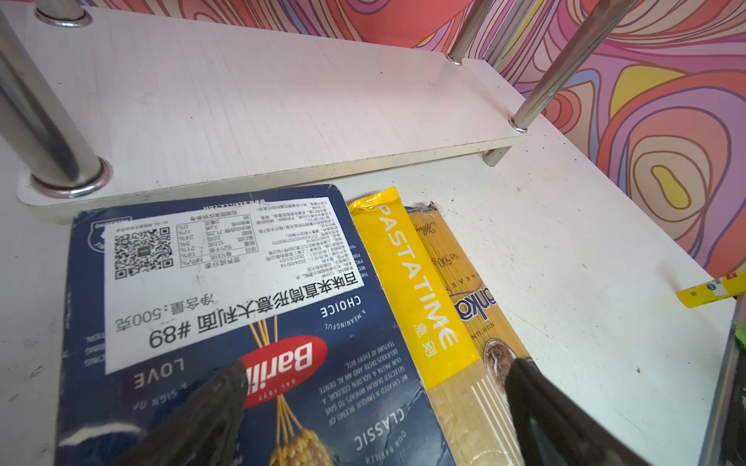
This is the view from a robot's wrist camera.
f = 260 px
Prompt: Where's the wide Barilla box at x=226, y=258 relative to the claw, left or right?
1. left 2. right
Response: 1. left

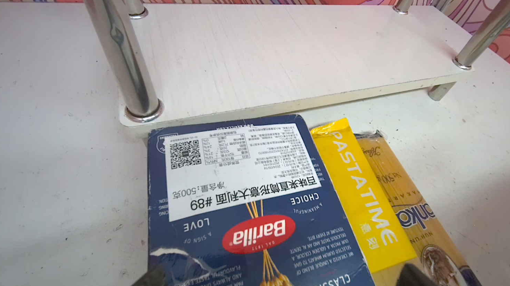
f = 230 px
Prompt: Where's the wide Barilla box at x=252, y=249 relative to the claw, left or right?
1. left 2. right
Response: 1. left

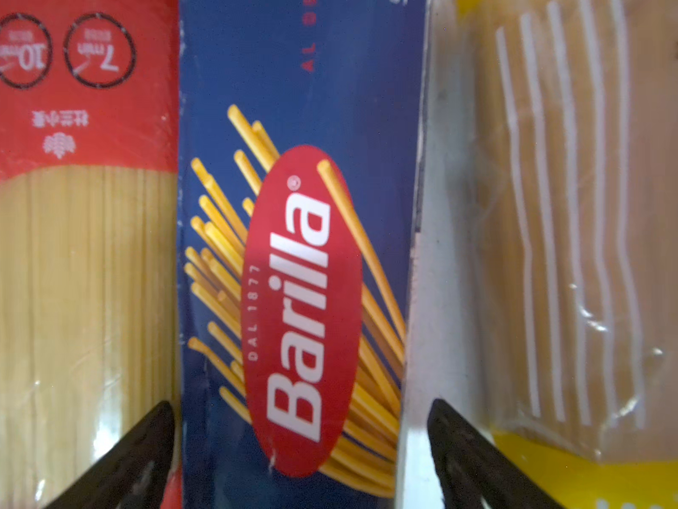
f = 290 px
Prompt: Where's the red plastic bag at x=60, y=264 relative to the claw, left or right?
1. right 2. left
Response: 2. left

